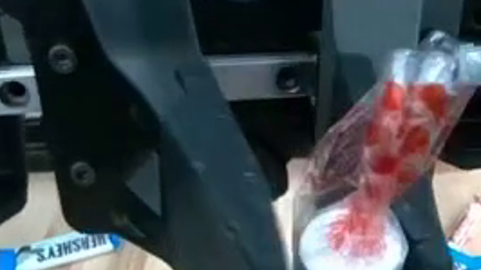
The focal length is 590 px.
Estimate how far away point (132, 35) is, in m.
0.104
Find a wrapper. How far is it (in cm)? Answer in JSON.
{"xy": [380, 147], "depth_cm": 7.7}
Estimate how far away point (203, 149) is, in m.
0.087
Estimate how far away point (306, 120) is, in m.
0.150
